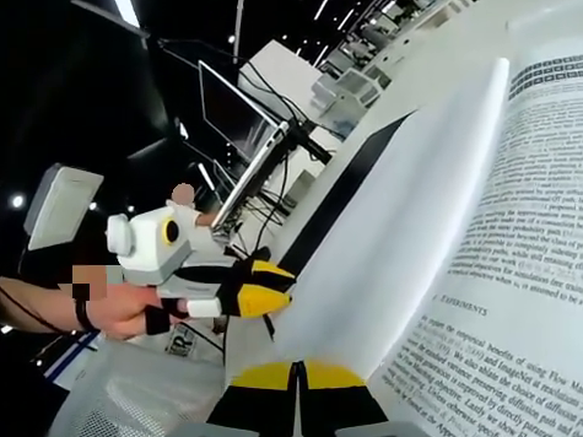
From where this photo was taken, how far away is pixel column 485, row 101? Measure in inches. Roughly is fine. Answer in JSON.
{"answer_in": 6}
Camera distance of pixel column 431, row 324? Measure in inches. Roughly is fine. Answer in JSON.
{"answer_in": 3}
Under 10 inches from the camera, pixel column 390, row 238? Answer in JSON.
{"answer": true}
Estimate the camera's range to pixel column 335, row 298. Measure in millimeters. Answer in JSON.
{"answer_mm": 169}
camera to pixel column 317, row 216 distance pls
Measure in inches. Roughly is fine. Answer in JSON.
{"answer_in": 14}
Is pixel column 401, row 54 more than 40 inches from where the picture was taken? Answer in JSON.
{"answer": true}
